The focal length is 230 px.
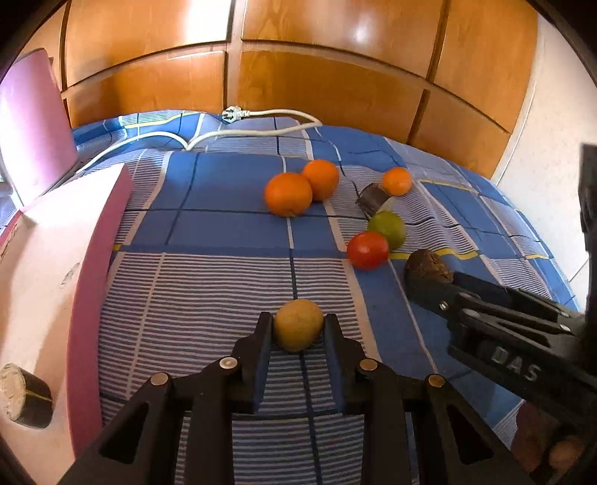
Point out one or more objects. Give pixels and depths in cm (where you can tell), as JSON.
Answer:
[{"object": "bed", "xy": [224, 216], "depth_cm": 18.0}, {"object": "small yellowish fruit", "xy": [299, 325], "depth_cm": 10.6}, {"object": "pink case", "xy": [56, 261]}, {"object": "white cable", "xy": [262, 132]}]

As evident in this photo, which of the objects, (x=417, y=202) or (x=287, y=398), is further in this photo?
(x=417, y=202)

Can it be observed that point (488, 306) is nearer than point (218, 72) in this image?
Yes

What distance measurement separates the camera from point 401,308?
0.470 feet

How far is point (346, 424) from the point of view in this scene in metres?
0.089

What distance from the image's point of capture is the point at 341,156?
0.282 meters

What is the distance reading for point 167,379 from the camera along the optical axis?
0.063 metres

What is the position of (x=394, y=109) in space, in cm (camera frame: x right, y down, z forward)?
(20.0, -30.7, 36.4)

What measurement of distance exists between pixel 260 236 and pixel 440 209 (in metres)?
0.231

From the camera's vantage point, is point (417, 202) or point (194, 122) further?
point (194, 122)

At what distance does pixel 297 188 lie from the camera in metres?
0.174

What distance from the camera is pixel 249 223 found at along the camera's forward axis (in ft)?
0.587

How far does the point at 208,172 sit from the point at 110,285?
0.148 meters

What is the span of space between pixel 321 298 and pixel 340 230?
7.2 cm

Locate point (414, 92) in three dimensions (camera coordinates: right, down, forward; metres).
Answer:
(0.243, -0.345, 0.330)

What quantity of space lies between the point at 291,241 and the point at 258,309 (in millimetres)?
63

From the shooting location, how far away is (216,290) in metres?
0.133

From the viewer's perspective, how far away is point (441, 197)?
0.274 metres
